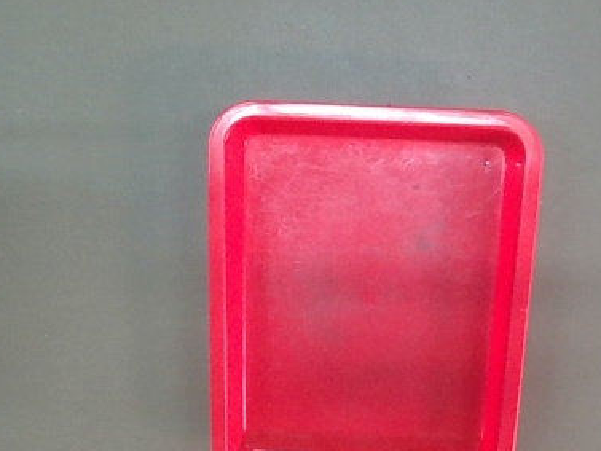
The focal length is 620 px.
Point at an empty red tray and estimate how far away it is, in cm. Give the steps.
Position in the image: (372, 298)
Edges: (210, 294), (529, 308)
Size in the image = sqrt((529 - 210)^2 + (308 - 294)^2) = 319 px
True size ≈ 26.4 cm
Distance from the camera = focal length * true size / size in the image = 620 * 26.4 / 319 = 51.3 cm
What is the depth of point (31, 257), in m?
0.541
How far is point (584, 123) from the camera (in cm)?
50.4
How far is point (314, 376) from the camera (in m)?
0.555
